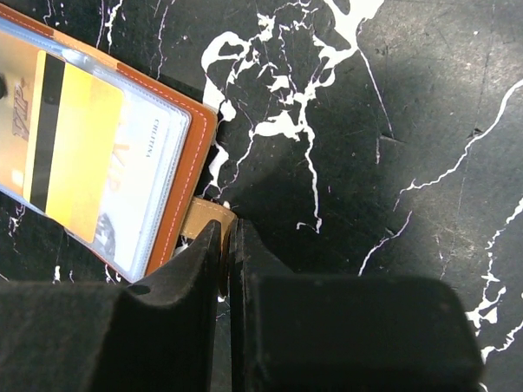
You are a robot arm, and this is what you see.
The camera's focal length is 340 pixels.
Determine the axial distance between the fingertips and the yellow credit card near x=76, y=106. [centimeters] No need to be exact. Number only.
5
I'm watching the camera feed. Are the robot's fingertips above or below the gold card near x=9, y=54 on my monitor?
below
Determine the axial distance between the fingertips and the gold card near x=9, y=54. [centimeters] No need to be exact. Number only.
8
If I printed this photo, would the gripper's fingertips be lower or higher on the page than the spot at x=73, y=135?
lower
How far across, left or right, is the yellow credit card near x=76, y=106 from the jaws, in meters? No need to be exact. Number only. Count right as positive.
-0.07
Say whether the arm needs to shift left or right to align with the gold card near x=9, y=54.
left
